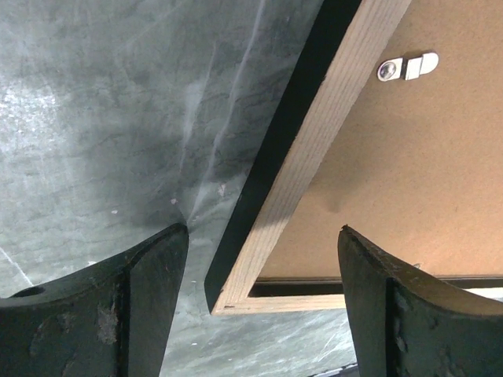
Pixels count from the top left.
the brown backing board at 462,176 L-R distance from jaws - right 4.1 in
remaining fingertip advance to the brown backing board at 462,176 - 1.5 in
